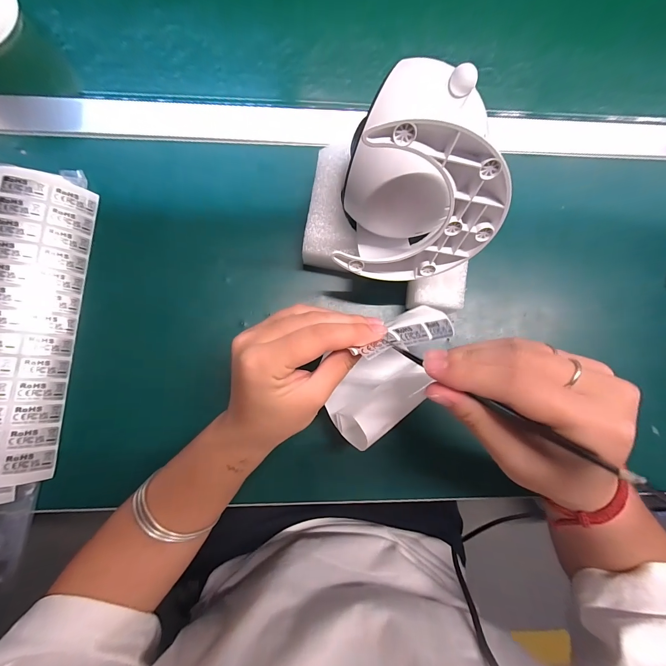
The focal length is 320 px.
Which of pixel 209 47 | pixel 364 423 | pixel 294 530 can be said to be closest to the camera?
pixel 364 423

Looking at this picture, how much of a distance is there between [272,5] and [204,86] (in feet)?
0.42

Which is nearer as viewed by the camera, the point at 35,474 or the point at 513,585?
the point at 35,474

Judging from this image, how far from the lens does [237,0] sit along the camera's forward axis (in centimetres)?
35.2

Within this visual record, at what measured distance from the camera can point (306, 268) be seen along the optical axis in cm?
31.1

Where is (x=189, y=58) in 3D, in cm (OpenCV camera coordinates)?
(-15.3, -29.2, 33.5)

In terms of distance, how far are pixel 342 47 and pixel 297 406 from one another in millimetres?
386

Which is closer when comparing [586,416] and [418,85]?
[586,416]

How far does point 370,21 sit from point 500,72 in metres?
0.16

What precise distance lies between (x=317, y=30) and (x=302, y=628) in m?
0.55

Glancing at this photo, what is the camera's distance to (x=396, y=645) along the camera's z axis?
20.8 centimetres

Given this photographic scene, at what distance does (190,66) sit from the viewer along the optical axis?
0.33m

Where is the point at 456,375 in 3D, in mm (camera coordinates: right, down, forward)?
(61, 21, 157)

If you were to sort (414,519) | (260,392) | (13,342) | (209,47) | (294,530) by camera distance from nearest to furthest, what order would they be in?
(260,392) → (13,342) → (209,47) → (294,530) → (414,519)

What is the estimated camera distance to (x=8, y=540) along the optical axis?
254 mm

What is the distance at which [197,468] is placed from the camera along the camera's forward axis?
0.22 metres

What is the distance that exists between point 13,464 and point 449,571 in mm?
473

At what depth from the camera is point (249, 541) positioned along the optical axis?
468 millimetres

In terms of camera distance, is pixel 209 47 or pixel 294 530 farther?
pixel 294 530

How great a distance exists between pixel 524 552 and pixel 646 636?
27.8cm

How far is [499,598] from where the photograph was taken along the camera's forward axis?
430 mm

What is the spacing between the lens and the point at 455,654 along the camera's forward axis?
0.20 meters

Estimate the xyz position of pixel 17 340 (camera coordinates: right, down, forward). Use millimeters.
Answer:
(-258, 6, 258)
